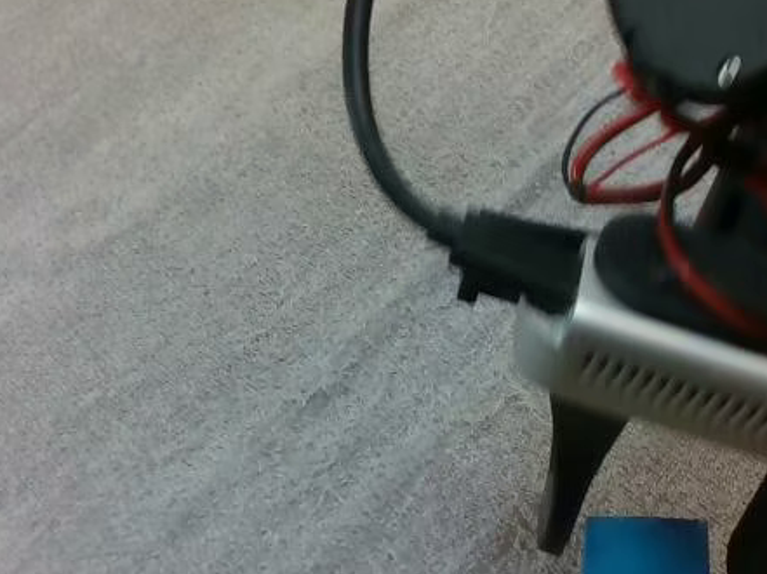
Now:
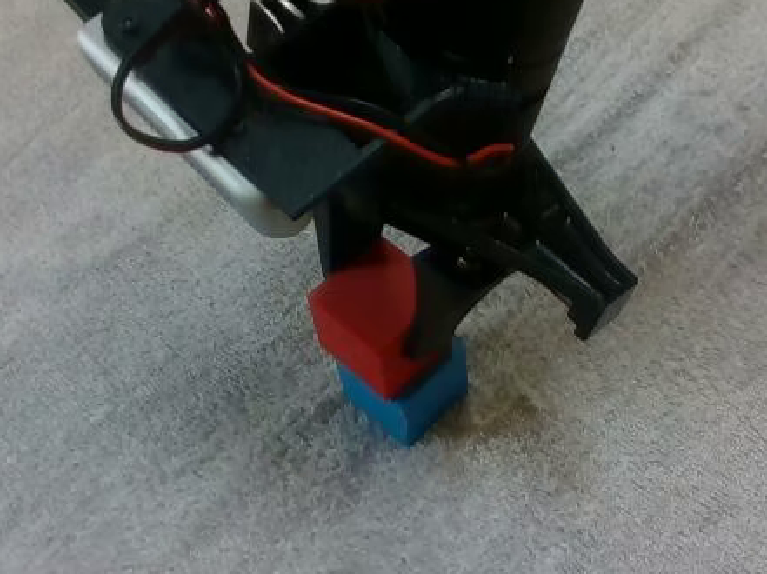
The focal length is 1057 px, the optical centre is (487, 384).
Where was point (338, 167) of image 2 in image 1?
moved
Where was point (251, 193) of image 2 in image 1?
moved
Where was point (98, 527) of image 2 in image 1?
[84, 513]
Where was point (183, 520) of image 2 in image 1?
[170, 509]
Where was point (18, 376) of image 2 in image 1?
[8, 358]
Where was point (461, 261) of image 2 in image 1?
moved
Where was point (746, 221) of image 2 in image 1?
hidden
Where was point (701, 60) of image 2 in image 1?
hidden
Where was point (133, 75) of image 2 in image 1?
moved
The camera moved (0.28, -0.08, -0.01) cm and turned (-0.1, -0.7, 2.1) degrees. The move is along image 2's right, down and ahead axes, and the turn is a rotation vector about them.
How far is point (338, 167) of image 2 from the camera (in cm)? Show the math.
Match in image 1: it moved, so can't triangulate
Estimated depth ≈ 27.0 cm
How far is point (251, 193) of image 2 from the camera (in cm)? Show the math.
Match in image 1: it moved, so can't triangulate
Estimated depth ≈ 27.0 cm
